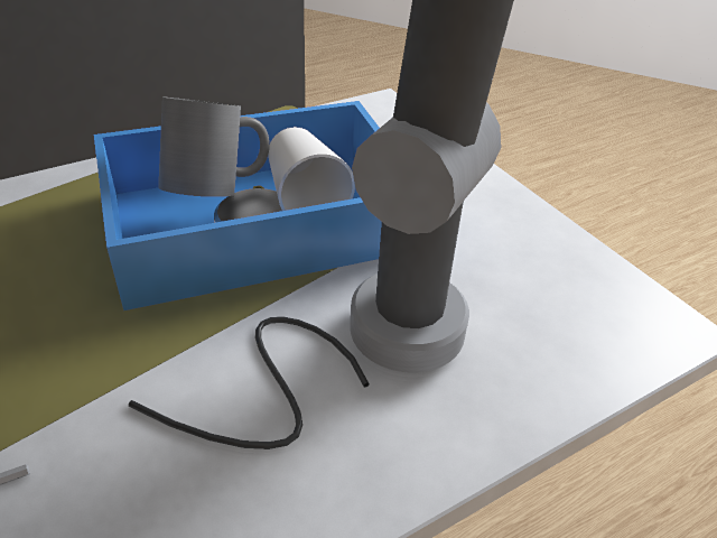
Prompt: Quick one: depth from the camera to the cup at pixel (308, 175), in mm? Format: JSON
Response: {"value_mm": 718}

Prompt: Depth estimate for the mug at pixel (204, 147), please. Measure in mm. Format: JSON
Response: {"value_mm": 628}

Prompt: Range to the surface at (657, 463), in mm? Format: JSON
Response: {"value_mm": 1545}

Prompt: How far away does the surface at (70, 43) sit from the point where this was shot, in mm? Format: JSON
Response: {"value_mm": 1002}

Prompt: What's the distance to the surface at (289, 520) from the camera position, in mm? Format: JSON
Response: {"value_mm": 459}

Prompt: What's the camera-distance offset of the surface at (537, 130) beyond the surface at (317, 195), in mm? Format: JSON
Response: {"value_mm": 2064}

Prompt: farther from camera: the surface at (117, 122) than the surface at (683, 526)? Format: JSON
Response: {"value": false}

